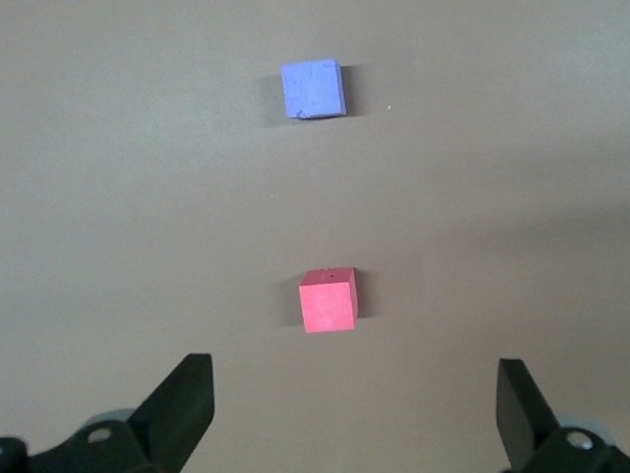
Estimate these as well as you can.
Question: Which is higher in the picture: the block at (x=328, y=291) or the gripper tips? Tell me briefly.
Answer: The block at (x=328, y=291) is higher in the picture.

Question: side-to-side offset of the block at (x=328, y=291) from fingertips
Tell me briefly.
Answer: 58 millimetres to the left, approximately.

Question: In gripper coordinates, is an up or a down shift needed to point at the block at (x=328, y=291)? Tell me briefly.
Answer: It's down.

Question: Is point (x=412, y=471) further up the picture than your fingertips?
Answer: No.

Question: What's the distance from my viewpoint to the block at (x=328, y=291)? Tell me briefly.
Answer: Roughly 564 millimetres.

